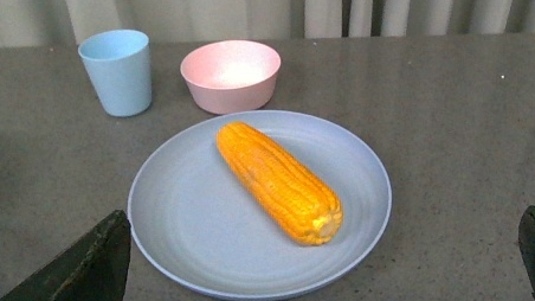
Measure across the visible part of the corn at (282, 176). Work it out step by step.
Real size ≈ 4.9 cm
Edge pixels: (258, 201), (299, 160)
Apparent size = sqrt((299 - 258)^2 + (201 - 160)^2) = 58 px
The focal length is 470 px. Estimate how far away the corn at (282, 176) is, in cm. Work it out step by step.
Depth = focal length * real size / apparent size = 470 * 4.9 / 58 = 39.7 cm
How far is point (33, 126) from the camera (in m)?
0.545
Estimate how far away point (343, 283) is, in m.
0.357
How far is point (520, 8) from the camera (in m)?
0.730
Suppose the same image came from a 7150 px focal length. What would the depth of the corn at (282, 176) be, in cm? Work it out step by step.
Depth = focal length * real size / apparent size = 7150 * 4.9 / 58 = 604.1 cm
